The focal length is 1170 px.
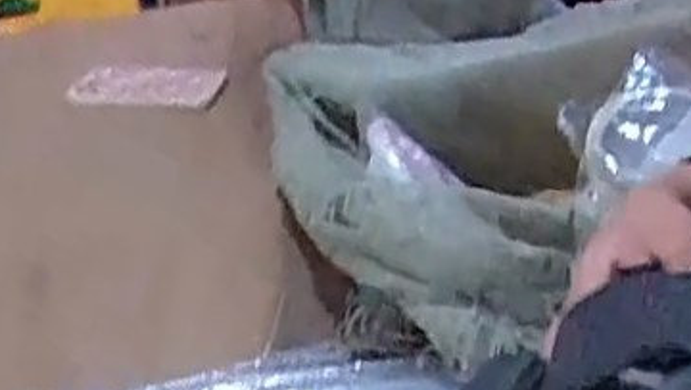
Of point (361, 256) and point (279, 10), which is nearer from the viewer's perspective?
point (361, 256)

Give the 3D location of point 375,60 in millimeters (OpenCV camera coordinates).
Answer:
(28, -126, 1096)

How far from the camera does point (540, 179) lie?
47.38 inches

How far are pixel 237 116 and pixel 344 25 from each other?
154mm

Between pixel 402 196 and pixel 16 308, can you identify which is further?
pixel 16 308

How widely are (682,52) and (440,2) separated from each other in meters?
0.239

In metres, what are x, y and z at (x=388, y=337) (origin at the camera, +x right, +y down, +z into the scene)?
(0.031, 0.101, 0.839)

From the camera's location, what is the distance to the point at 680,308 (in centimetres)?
50.0

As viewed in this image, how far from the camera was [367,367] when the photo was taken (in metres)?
0.834

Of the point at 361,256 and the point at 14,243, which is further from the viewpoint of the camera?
the point at 14,243

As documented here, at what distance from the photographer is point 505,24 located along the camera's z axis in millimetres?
1153

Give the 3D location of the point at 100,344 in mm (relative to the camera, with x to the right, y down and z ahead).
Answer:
(-209, 128, 1018)

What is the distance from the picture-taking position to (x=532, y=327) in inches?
30.92

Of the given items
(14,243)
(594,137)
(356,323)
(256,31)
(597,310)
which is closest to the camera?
(597,310)

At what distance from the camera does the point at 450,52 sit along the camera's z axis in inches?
41.43

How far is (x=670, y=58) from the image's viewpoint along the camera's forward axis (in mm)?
988

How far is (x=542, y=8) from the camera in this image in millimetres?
1143

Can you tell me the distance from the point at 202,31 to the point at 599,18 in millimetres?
415

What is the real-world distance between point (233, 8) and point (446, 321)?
592 millimetres

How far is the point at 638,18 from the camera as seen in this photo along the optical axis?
1132mm

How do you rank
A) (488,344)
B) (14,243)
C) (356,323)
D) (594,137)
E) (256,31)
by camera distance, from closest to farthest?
1. (488,344)
2. (356,323)
3. (594,137)
4. (14,243)
5. (256,31)

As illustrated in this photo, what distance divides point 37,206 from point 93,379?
16.7 cm

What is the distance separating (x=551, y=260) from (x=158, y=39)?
0.590 metres
